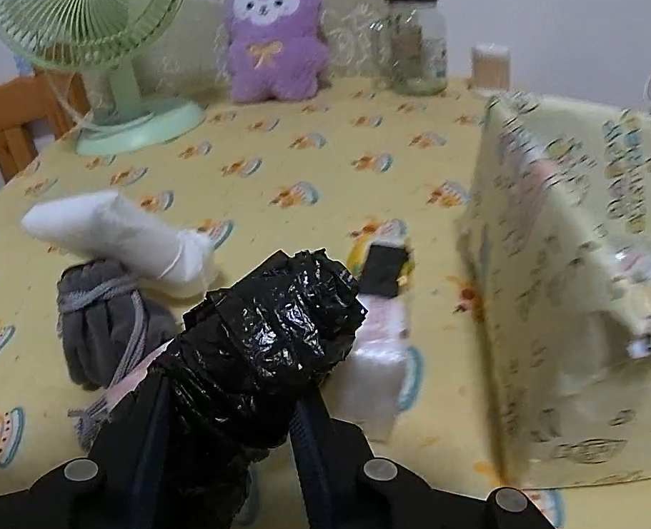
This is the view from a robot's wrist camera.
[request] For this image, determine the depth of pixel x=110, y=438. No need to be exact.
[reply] About 8 centimeters.
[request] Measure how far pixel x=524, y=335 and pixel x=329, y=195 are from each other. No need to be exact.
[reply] About 22 centimeters.
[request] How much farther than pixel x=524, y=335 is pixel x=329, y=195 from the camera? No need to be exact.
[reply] About 20 centimeters.
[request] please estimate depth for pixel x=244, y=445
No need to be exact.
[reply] About 11 centimeters.
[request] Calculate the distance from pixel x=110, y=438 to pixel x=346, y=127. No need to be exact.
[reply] About 43 centimeters.
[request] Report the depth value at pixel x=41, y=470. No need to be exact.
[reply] About 15 centimeters.
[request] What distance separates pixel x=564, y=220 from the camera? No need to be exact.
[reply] About 11 centimeters.
